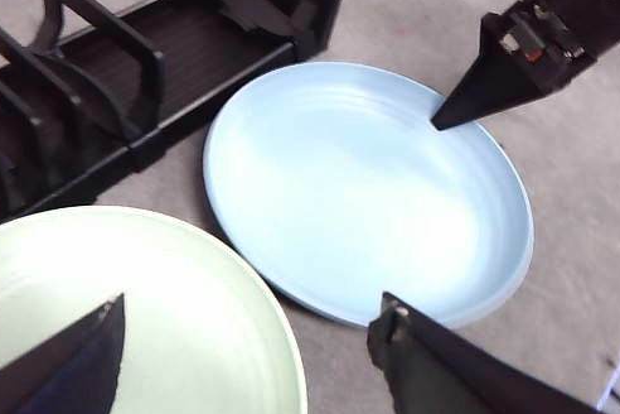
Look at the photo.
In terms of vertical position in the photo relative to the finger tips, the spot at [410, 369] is further down.
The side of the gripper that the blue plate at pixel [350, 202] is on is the right.
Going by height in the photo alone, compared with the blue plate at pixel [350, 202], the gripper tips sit lower.
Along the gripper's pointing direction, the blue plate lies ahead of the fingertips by 9 inches.
